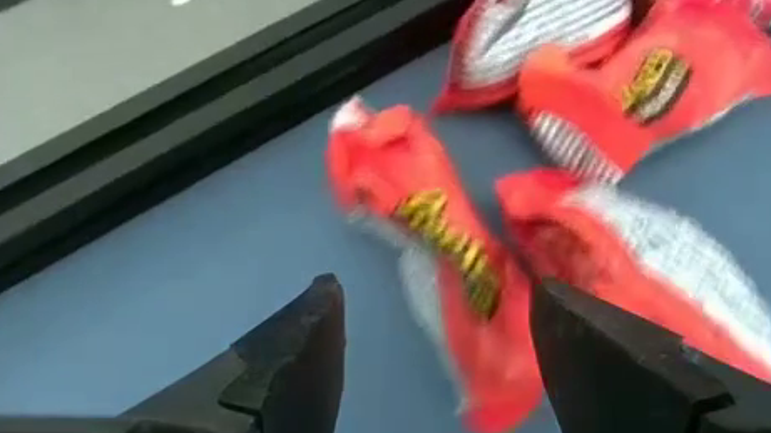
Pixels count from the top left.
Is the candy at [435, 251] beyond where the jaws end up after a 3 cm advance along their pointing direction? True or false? false
